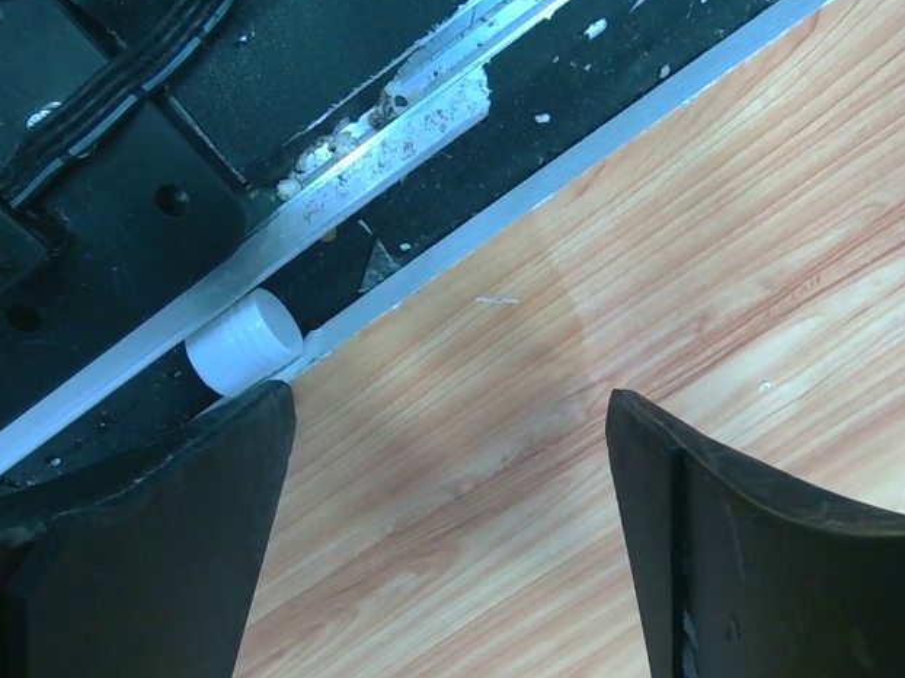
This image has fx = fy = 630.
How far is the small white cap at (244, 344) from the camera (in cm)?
14.7
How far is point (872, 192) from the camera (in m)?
0.153
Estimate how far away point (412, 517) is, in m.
0.178
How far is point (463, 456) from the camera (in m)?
0.171
